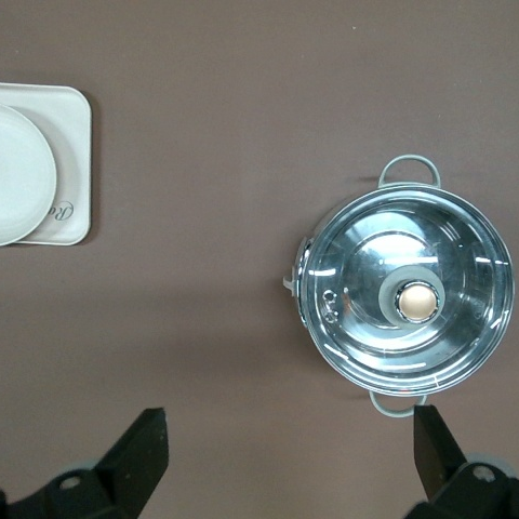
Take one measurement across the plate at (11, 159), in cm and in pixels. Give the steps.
True size ≈ 18.7 cm
Edge pixels: (12, 109), (12, 242)
Size in the image = 242 − 109 = 133 px
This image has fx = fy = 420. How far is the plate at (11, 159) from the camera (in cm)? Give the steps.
Depth = focal length × true size / size in the image = 420 × 18.7 / 133 = 59.1 cm
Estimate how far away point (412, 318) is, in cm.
42.5
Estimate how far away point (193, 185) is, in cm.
59.8
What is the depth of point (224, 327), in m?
0.615
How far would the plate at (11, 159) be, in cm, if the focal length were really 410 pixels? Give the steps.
Depth = focal length × true size / size in the image = 410 × 18.7 / 133 = 57.6 cm
